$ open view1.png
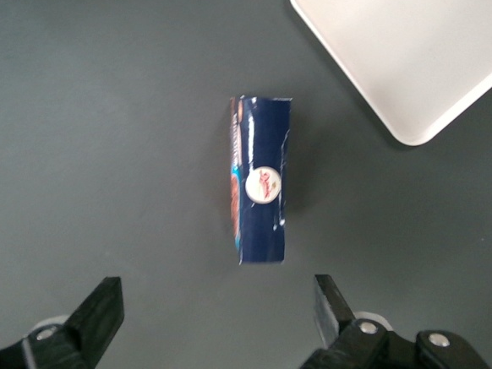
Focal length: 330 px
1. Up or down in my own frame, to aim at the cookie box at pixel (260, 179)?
up
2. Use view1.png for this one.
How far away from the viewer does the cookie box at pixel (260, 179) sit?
27.9 centimetres
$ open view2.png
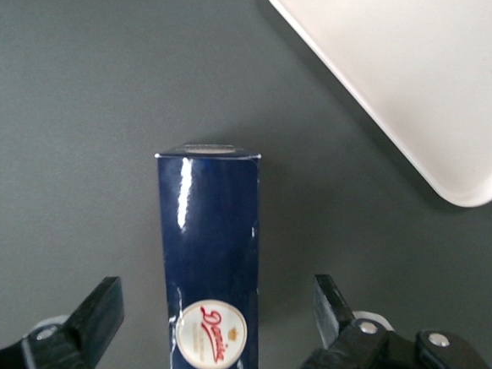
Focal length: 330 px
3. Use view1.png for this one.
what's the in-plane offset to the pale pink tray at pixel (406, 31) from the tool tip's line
right: 20.5 centimetres, then up: 17.4 centimetres
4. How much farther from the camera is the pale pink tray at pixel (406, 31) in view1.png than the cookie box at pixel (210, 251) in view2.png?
24.3 centimetres
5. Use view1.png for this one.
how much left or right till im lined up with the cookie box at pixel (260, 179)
right: 3.1 centimetres
